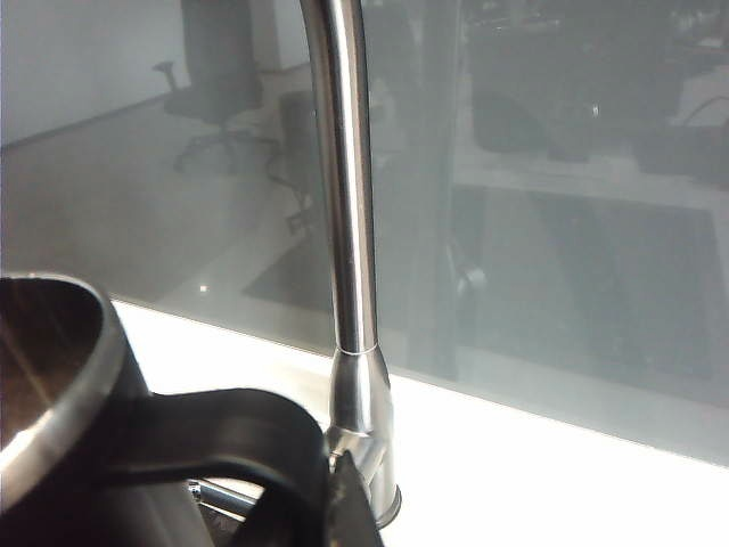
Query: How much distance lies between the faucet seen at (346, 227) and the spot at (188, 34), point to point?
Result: Roughly 0.175 m
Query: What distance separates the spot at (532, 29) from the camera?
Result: Roughly 0.246 m
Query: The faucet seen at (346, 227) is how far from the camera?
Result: Roughly 0.248 m
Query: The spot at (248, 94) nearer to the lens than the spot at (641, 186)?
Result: No
